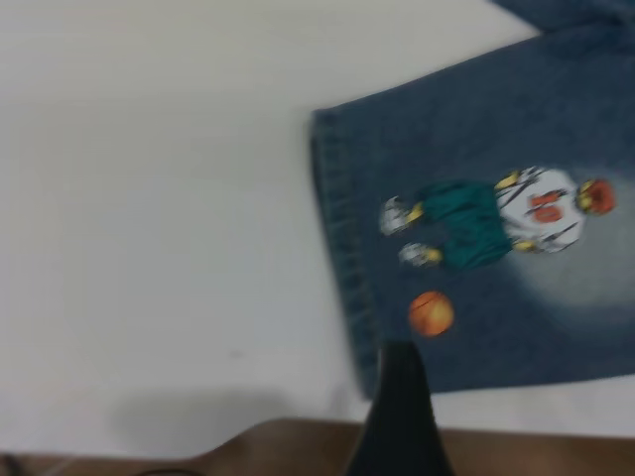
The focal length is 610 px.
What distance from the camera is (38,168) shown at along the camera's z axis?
0.374 meters

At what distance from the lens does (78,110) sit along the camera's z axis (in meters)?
0.391

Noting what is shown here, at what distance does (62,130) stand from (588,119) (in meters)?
0.370

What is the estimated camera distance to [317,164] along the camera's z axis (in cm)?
40.8

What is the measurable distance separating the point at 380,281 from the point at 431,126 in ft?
0.403

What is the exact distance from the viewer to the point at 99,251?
364 millimetres

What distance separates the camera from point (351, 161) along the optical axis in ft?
1.353

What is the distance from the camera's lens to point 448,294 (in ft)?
1.298

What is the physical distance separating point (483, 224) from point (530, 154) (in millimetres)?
69

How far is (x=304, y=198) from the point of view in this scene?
399 mm

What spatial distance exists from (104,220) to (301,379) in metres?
0.152

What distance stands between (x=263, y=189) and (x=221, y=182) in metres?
0.027

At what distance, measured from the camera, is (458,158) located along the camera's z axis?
0.429 m

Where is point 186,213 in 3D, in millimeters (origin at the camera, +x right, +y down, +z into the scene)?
(-86, -19, 381)

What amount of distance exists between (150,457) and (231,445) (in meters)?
0.044

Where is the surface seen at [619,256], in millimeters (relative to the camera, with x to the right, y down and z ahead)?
(207, 8, 431)

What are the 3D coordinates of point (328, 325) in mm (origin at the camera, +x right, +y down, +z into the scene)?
(3, 50, 374)

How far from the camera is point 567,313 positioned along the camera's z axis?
1.341 ft
